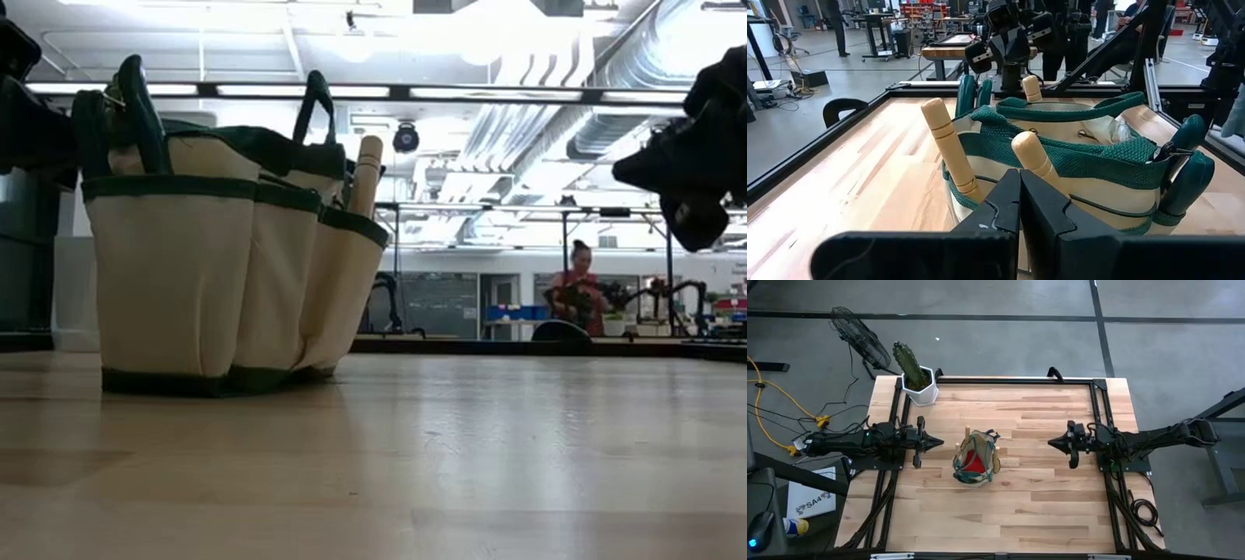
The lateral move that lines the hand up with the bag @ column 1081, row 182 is 5 cm right.
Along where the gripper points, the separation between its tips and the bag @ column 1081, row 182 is 6 cm.
